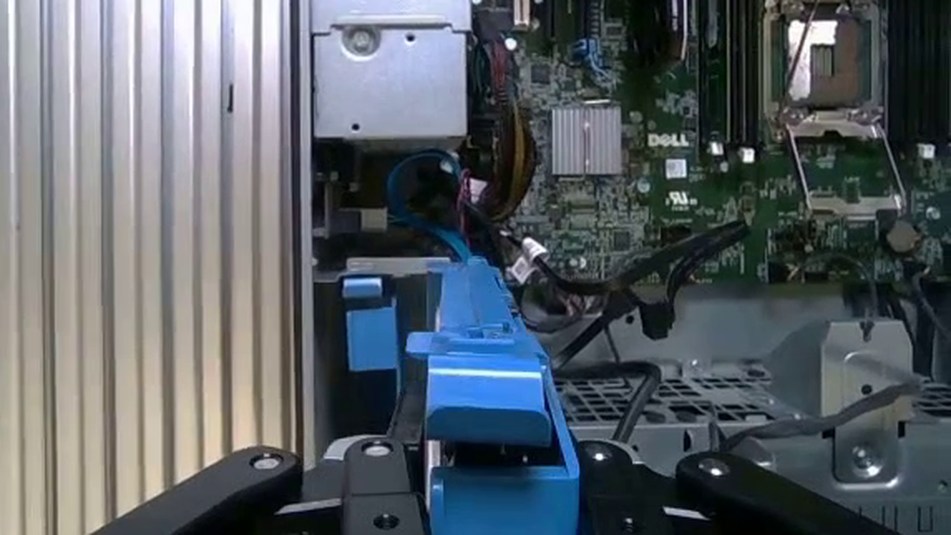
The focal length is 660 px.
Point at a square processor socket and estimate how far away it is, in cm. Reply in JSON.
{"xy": [838, 73], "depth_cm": 41.5}
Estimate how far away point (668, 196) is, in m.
0.42
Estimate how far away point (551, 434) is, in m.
0.11
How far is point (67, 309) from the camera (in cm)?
42.9
